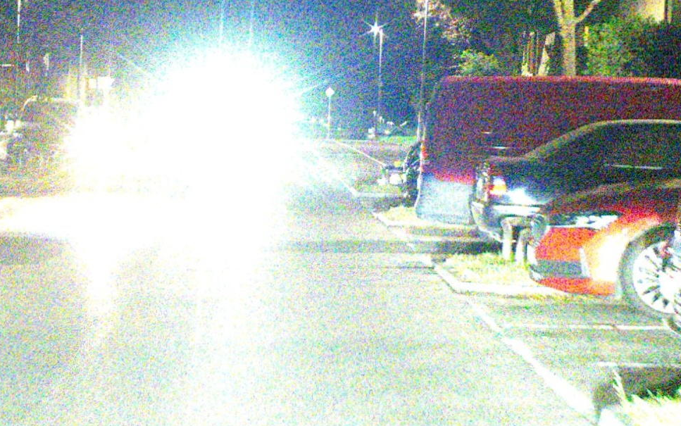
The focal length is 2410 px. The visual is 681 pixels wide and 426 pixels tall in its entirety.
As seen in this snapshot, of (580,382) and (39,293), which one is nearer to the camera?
(580,382)

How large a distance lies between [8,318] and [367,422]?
5.88 m

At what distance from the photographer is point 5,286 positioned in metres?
19.7

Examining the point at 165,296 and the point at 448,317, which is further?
the point at 165,296

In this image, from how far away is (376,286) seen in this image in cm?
2009

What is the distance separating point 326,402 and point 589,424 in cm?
154

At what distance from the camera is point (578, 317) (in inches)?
682

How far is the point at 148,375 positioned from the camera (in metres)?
13.6

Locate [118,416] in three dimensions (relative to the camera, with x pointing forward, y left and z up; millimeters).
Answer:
(11862, 1092, -995)

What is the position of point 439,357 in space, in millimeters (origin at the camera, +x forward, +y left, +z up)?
(14568, -594, -862)

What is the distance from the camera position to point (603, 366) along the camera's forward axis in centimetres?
1395

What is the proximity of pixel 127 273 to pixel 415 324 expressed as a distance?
5.58 meters

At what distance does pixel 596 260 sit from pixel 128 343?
3735mm

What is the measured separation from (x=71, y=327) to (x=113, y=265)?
6056 mm

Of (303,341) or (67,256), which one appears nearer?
(303,341)

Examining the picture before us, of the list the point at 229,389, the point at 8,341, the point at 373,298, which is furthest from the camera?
the point at 373,298

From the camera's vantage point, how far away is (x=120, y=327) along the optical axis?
16541 millimetres

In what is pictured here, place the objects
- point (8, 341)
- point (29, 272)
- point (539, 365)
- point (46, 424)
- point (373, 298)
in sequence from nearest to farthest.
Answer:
point (46, 424)
point (539, 365)
point (8, 341)
point (373, 298)
point (29, 272)

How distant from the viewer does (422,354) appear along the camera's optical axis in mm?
14744

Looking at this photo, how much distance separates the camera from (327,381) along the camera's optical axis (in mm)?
13256

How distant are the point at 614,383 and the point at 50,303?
634 cm

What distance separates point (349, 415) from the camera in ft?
38.9

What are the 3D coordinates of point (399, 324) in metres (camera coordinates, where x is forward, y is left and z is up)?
(16.66, -0.41, -0.76)
